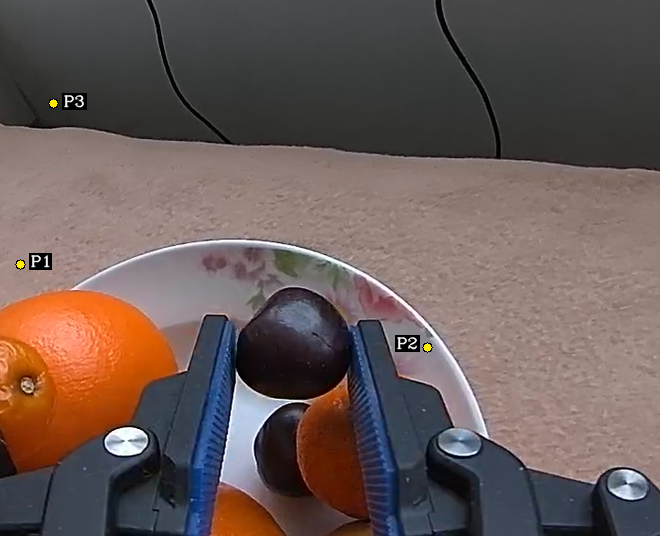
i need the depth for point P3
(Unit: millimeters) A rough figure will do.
547
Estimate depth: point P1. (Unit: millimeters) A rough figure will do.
256
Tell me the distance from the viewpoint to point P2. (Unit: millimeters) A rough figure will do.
156
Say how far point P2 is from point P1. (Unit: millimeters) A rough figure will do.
210
